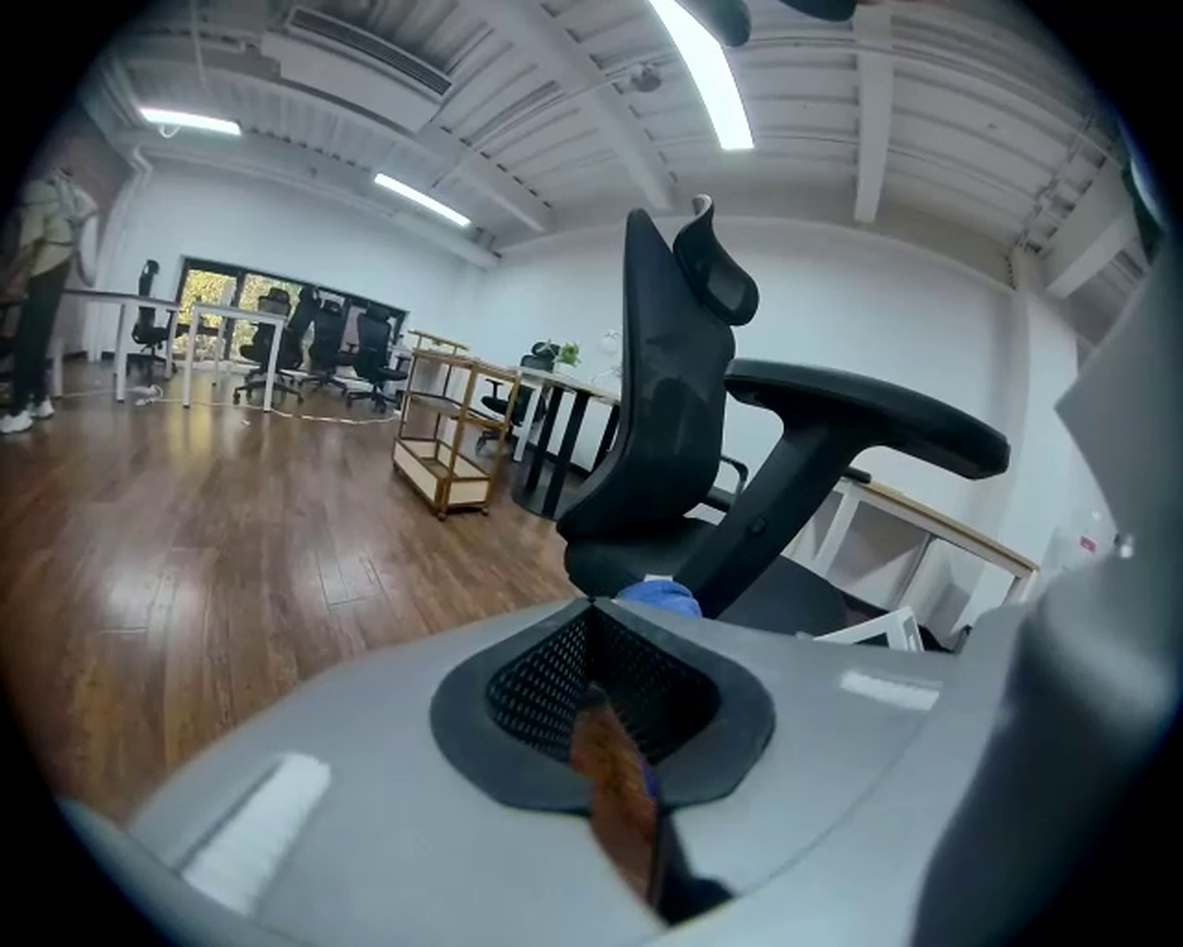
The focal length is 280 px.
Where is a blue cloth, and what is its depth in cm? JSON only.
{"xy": [657, 598], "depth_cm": 20.7}
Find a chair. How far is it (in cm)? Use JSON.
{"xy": [675, 400], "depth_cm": 53.4}
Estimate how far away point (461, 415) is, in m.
1.080
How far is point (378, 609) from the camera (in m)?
0.600
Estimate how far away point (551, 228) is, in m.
2.943
